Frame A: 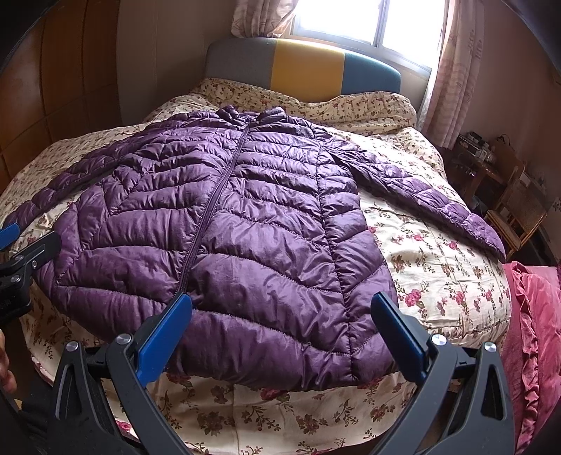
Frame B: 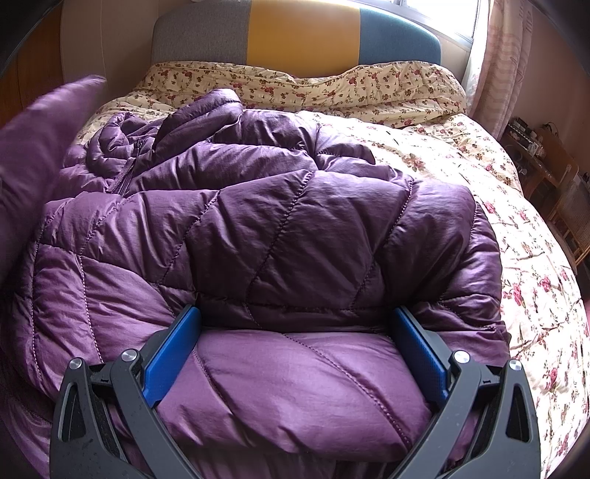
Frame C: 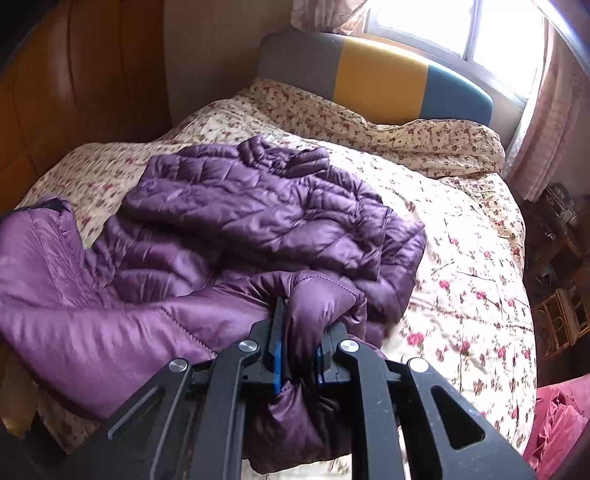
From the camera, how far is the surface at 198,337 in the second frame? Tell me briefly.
The depth is 9.5cm.
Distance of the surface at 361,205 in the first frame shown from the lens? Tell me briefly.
33.9cm, roughly.
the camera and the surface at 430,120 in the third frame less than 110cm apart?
yes
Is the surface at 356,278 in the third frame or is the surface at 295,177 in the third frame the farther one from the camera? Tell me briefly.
The farther one is the surface at 295,177 in the third frame.
